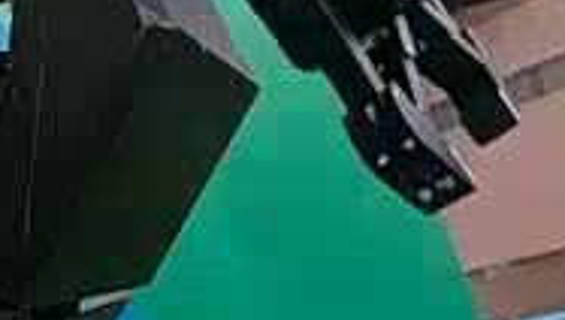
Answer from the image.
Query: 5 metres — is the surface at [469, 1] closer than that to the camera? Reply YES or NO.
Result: YES
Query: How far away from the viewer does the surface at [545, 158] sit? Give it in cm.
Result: It's 229.8 centimetres away.
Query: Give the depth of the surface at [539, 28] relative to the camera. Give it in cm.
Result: 229.9 centimetres from the camera.
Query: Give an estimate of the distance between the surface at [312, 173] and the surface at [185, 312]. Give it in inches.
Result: Estimated: 11.0 inches.
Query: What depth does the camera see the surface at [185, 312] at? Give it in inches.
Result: 20.9 inches or so.
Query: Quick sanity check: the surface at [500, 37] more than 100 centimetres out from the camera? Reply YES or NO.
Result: YES
